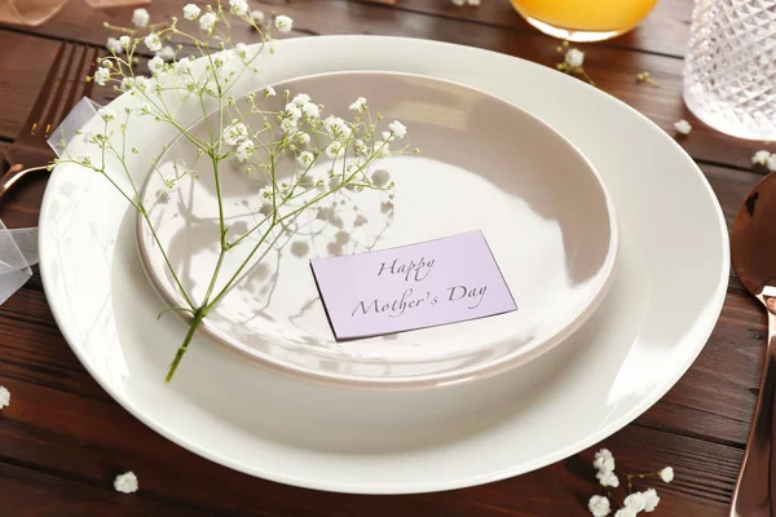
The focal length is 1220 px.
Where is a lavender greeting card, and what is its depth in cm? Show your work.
Pixel: (411, 287)
Edges: (321, 297), (502, 277)
Apparent size = √((502 − 321)² + (297 − 277)²) = 182 px
Real size ≈ 6.8 cm
Distance = focal length × real size / apparent size = 1220 × 6.8 / 182 = 45.6 cm
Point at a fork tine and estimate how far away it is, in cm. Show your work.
Pixel: (60, 93)
Edges: (44, 133), (76, 45)
Apparent size = √((76 − 44)² + (133 − 45)²) = 94 px
Real size ≈ 4.1 cm
Distance = focal length × real size / apparent size = 1220 × 4.1 / 94 = 53.2 cm
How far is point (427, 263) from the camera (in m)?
0.47
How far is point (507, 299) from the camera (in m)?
0.45
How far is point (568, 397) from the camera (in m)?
0.41
